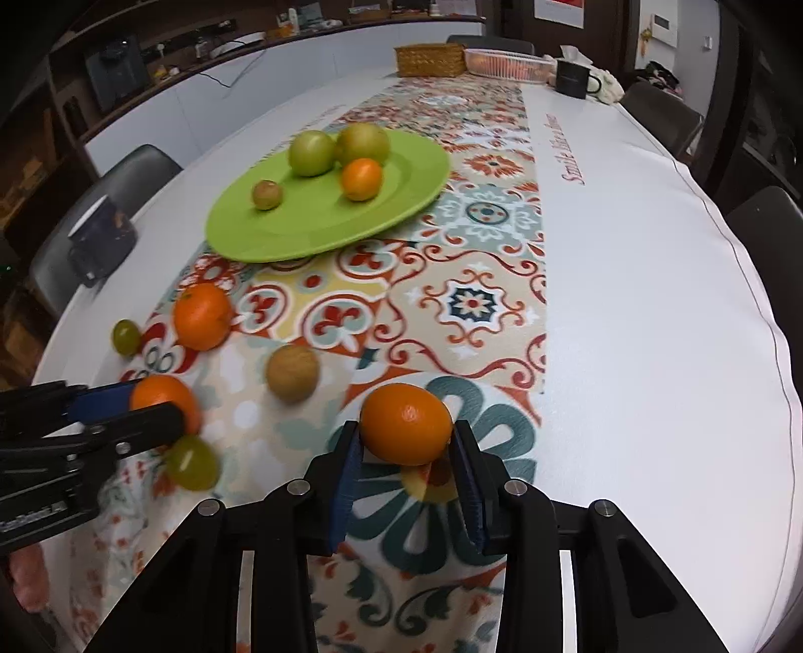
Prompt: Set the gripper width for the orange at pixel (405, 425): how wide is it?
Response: 1.3 in

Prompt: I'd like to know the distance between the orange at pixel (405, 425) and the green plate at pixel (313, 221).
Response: 7.0 in

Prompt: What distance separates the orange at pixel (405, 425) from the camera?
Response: 4.0 in

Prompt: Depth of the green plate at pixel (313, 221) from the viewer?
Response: 8.4 in

